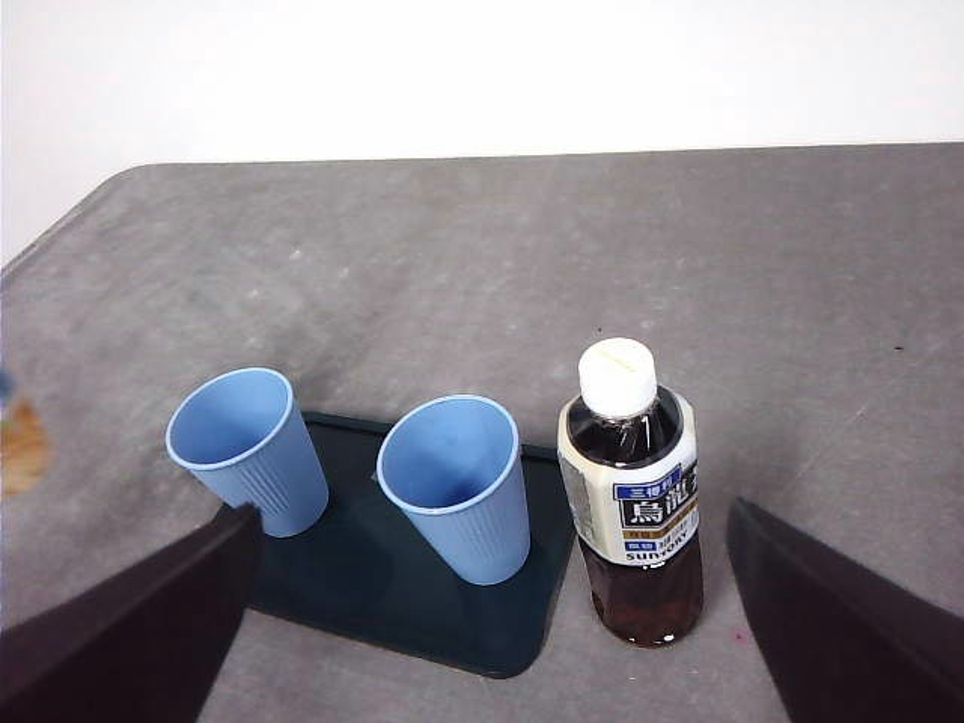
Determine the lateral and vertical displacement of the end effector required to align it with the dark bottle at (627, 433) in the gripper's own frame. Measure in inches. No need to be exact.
In the tool frame, pointing the fingers straight at the dark bottle at (627, 433) calls for a shift of 2in right and 2in down.

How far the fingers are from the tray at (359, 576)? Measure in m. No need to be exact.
Straight-line range from the fingertips to the tray at (359, 576): 0.37m.

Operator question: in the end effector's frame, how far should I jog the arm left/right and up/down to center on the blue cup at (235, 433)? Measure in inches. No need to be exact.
The sideways and vertical offset from the gripper's axis to the blue cup at (235, 433) is 7in left and 6in down.

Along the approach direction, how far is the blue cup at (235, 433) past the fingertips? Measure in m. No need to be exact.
The forward distance from the fingertips along the approach axis to the blue cup at (235, 433) is 0.32m.

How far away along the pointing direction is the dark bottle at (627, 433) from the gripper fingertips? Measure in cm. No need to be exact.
The dark bottle at (627, 433) lies ahead of the gripper tips, along the gripper axis, by 15cm.

